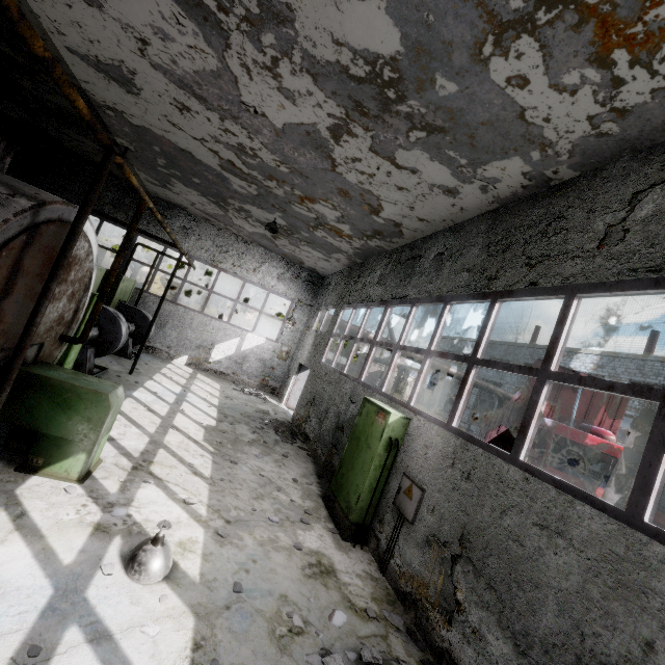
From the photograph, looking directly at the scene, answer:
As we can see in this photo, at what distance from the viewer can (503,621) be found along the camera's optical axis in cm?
360

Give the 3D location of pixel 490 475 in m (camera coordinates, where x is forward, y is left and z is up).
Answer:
(4.40, -2.10, -1.89)

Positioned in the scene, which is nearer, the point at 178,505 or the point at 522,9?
the point at 522,9

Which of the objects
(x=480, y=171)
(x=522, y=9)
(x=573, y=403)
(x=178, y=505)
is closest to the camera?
(x=522, y=9)

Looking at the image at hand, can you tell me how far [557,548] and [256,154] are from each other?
9.00 meters

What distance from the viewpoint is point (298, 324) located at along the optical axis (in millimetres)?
17828

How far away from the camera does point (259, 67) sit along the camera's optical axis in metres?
5.30

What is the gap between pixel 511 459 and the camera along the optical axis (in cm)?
426

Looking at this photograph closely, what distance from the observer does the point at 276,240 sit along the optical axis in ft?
48.4

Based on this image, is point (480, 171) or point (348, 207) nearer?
point (480, 171)

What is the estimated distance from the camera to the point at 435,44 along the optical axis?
3.91 metres

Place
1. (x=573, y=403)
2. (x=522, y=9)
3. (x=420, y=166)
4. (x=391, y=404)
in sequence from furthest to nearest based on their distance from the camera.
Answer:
(x=573, y=403) → (x=391, y=404) → (x=420, y=166) → (x=522, y=9)

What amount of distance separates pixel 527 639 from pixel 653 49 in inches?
233

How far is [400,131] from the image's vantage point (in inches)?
216

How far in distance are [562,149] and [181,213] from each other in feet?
51.3

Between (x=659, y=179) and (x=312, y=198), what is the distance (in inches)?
283

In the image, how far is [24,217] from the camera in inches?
154

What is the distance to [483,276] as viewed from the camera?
6.05m

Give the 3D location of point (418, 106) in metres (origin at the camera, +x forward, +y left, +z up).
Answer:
(4.87, -1.26, 3.31)

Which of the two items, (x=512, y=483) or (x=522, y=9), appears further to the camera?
(x=512, y=483)

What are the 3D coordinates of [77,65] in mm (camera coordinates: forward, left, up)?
(7270, 5577, 5827)

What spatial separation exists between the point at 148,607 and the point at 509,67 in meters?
7.07

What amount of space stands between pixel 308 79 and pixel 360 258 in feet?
25.4
